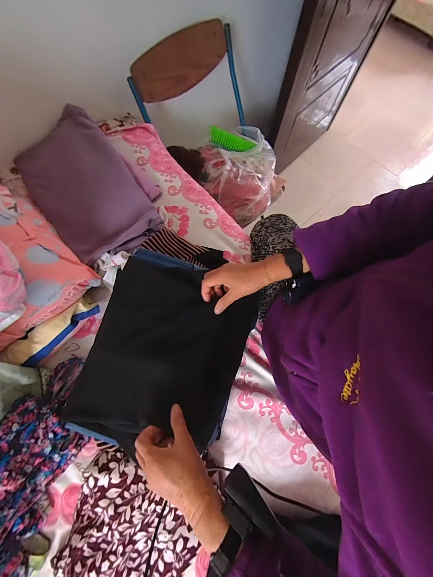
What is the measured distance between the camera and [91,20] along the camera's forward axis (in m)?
0.728

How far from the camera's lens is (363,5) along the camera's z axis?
1025 millimetres

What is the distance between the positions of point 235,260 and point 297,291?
254 mm

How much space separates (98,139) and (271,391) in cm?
78.3

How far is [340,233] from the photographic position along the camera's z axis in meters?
0.344

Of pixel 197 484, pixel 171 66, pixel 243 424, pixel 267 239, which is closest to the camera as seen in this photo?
pixel 197 484

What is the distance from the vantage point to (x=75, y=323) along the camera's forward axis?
1.595 ft

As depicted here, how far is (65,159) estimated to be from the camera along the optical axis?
0.604 m

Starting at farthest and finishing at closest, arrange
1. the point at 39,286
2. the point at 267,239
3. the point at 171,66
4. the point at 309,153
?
the point at 309,153, the point at 171,66, the point at 267,239, the point at 39,286

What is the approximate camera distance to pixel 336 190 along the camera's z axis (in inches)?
60.40

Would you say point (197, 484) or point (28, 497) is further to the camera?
point (28, 497)

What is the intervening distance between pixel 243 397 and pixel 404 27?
113.97 inches

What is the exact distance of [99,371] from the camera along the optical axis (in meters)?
0.385

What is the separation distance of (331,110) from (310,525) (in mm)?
2027

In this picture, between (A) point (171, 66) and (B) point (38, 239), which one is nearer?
(B) point (38, 239)

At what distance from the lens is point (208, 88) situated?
80.5 cm

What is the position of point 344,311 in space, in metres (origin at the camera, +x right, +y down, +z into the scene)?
(0.162, 0.029, 0.283)

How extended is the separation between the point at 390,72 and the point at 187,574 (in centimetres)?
304.3

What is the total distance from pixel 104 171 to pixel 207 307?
0.462 metres

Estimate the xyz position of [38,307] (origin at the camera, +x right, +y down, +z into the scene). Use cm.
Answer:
(-35.1, 3.7, 43.8)

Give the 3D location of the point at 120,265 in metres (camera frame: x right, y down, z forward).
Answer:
(-0.230, -0.056, 0.535)

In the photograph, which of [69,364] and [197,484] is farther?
[69,364]

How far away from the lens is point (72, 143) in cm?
60.4
